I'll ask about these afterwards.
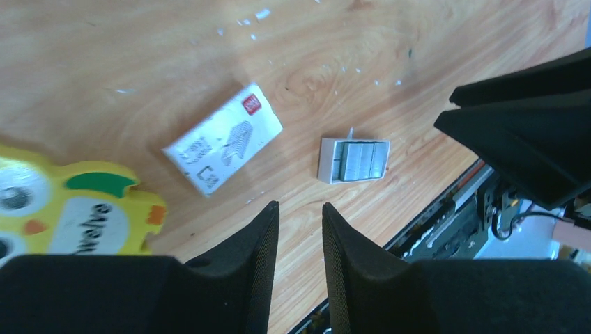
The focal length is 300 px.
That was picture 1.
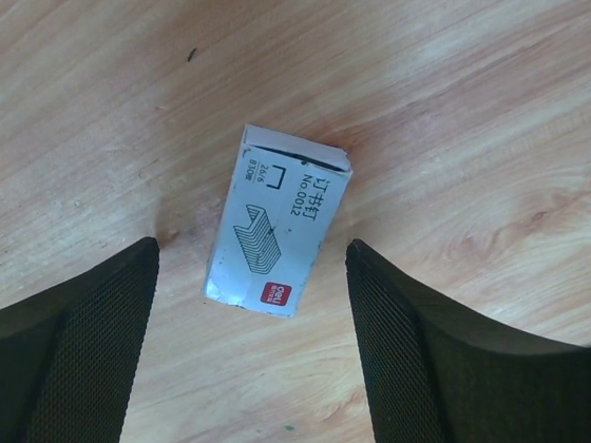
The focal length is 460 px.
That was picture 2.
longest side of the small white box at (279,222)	5.6 cm
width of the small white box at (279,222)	3.0 cm
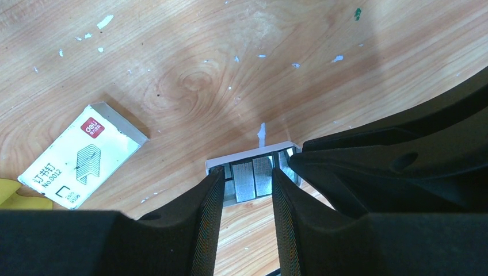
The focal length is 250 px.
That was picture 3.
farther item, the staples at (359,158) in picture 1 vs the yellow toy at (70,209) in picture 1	the staples
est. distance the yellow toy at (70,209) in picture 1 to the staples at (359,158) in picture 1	16.3 cm
